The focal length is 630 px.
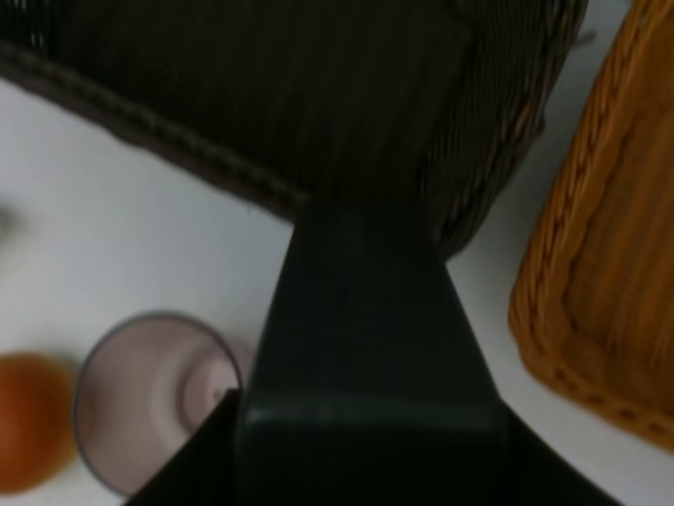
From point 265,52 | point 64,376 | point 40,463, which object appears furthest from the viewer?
point 265,52

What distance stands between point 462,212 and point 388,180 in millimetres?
104

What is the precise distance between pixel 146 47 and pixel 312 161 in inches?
4.48

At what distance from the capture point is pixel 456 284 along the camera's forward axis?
0.363 meters

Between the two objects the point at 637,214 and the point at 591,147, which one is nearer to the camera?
the point at 591,147

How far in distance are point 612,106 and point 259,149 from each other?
179mm

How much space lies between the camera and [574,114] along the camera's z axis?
0.378 m

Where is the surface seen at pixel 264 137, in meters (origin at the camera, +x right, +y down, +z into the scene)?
(-0.039, -0.066, 0.352)

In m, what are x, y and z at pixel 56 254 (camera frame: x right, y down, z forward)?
(-0.159, -0.001, 0.364)

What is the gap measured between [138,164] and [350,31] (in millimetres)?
145

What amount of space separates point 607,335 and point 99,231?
0.289m

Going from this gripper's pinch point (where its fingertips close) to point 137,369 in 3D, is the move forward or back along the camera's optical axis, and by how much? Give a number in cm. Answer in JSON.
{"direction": "forward", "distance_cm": 16.7}

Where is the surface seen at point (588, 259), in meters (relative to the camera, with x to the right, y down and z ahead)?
(0.139, 0.002, 0.352)

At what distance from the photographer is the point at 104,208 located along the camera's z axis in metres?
0.369

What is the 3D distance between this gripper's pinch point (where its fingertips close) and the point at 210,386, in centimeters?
21.9

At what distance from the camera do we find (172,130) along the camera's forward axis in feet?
0.938

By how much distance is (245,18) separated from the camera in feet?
1.190

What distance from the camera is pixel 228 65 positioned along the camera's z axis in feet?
1.176

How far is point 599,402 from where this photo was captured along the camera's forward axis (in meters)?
0.284

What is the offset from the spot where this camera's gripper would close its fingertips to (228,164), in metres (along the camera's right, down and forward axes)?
(-0.052, -0.071, 0.163)

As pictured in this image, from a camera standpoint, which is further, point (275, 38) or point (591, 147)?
point (275, 38)

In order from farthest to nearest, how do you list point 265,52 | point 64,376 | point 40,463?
point 265,52 > point 64,376 > point 40,463

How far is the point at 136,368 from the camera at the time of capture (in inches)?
11.25

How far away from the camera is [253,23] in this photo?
363 mm

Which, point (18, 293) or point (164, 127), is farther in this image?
point (18, 293)

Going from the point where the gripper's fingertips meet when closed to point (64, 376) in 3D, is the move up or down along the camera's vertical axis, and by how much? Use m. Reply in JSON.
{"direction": "down", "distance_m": 0.029}

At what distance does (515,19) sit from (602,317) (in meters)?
0.164
